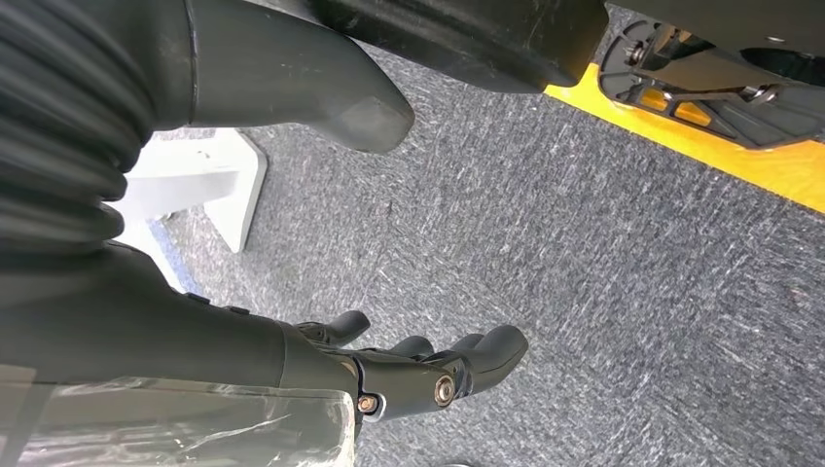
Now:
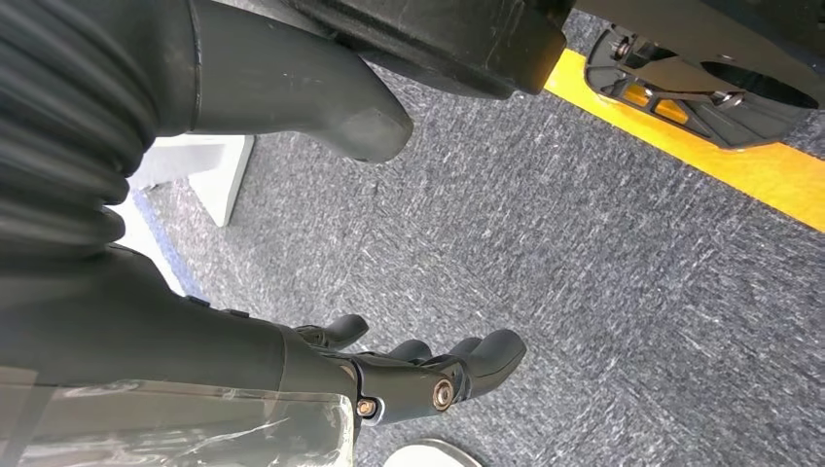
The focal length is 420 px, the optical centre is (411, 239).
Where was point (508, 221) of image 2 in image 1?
[526, 235]
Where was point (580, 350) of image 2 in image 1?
[610, 366]
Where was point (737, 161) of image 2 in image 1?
[766, 161]
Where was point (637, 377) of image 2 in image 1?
[674, 393]
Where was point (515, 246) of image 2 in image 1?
[535, 260]
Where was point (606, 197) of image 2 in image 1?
[628, 206]
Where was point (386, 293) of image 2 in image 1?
[404, 313]
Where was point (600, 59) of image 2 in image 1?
[614, 66]
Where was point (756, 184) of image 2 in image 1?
[789, 184]
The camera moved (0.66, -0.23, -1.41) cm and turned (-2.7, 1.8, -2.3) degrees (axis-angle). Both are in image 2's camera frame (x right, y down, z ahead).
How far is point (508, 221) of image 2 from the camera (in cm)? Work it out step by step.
Match in image 1: (526, 235)
Lens distortion: small
Without the rotation = (526, 235) rotated by (2.7, -1.8, 2.3) degrees = (513, 220)
Disparity in x = 513 - 508 = 5 px, too small to triangulate
Estimated depth ≈ 79.3 cm
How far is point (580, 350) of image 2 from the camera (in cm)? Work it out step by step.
Match in image 1: (610, 366)
Lens distortion: small
Without the rotation = (610, 366) rotated by (2.7, -1.8, 2.3) degrees = (587, 350)
Disparity in x = 587 - 580 = 7 px, too small to triangulate
Estimated depth ≈ 73.0 cm
